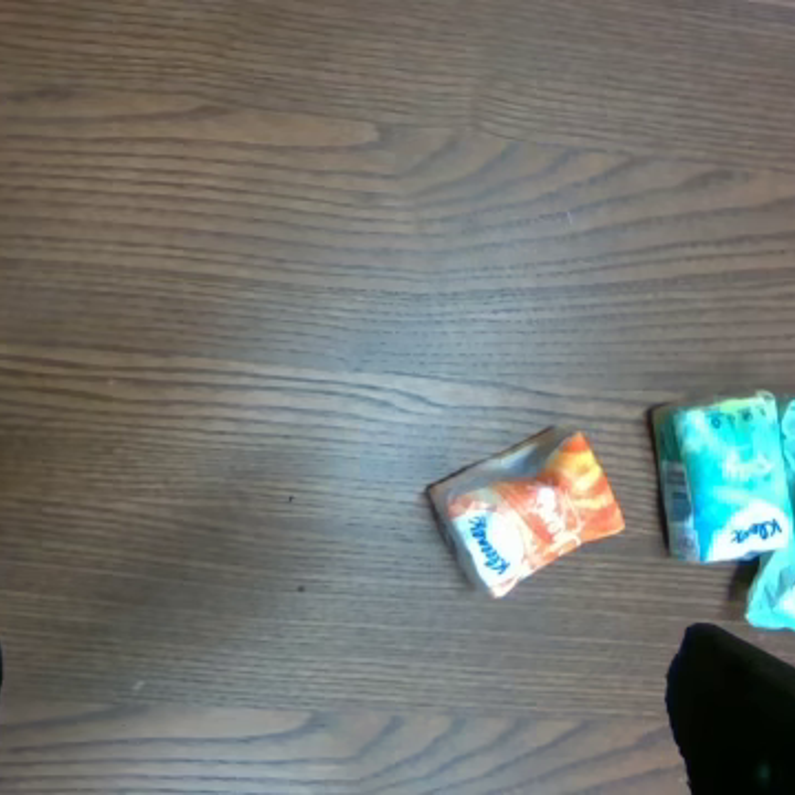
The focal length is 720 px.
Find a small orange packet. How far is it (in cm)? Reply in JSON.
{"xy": [528, 504], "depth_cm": 31.7}
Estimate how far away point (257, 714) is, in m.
0.335
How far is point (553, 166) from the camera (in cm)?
35.9
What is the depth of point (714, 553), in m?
0.333
